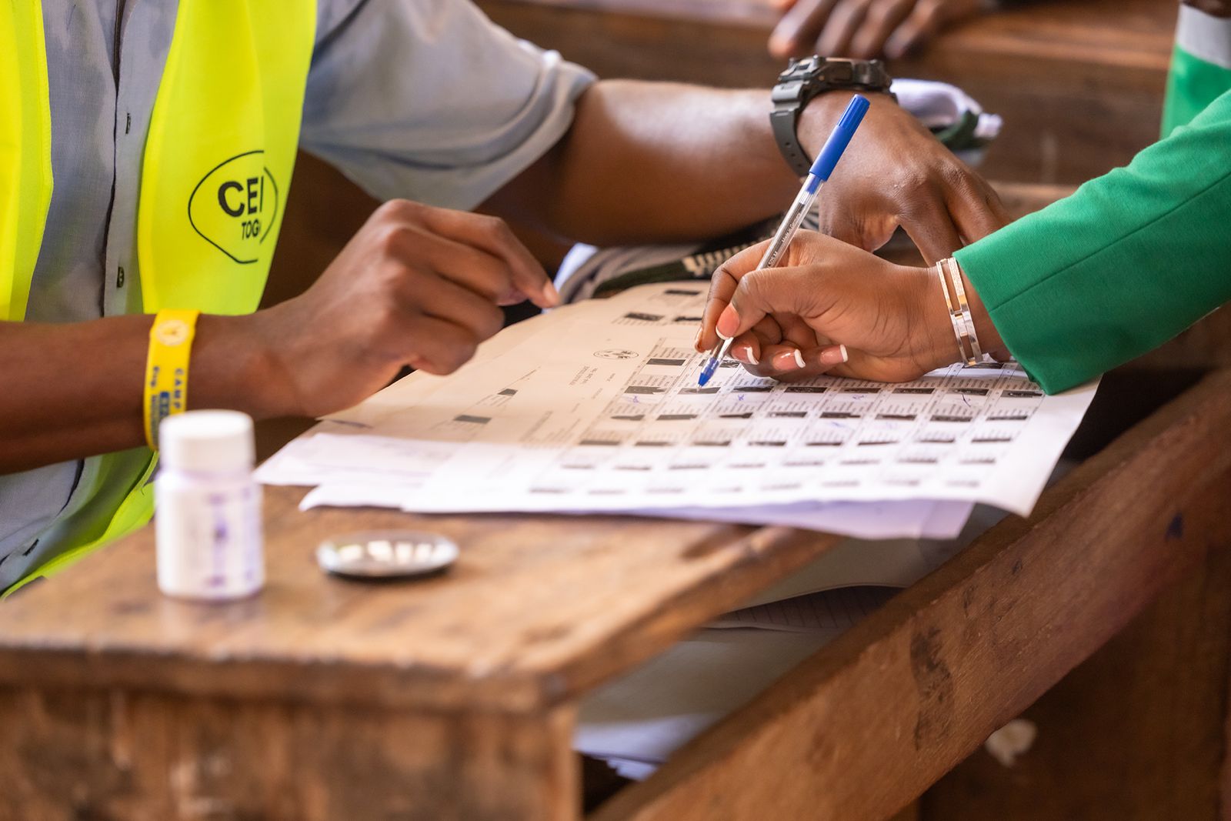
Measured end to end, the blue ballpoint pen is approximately 15.3 cm.
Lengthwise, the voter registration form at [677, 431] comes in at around 32.8 cm.
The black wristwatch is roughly 5.7 cm across.
